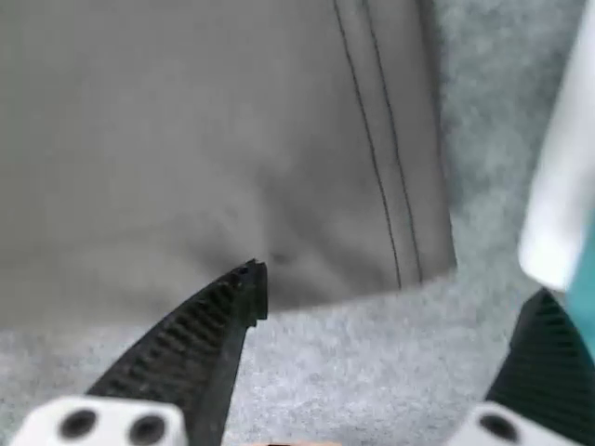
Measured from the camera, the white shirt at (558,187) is 12.0 centimeters away.
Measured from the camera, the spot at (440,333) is 18.4 centimeters away.
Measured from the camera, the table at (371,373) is 20.3 centimeters away.
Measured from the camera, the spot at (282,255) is 16.1 centimeters away.
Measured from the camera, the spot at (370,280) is 16.6 centimeters away.
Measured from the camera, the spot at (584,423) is 7.6 centimeters away.
